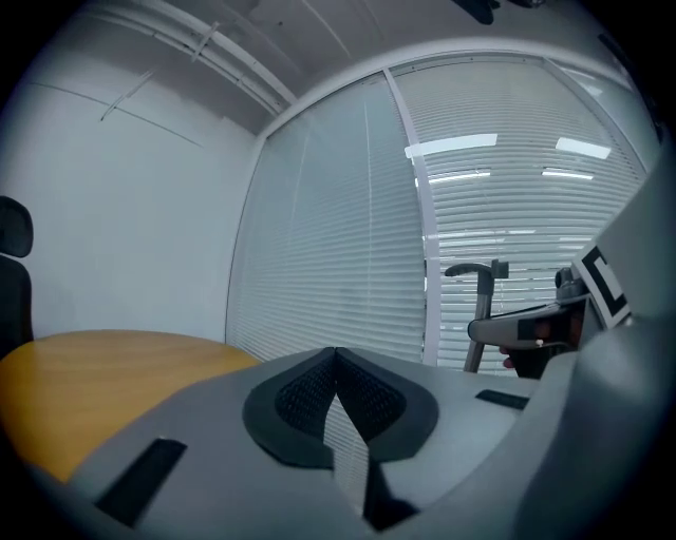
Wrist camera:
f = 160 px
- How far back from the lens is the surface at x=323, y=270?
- About 504 millimeters.
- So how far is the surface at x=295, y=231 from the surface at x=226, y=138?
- About 1277 millimeters.
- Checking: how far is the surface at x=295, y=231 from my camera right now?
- About 614 millimeters.
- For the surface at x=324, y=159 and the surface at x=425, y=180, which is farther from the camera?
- The surface at x=324, y=159.
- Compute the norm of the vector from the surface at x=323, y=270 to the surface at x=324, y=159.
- About 485 millimeters.
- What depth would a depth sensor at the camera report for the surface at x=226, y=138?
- About 956 millimeters.
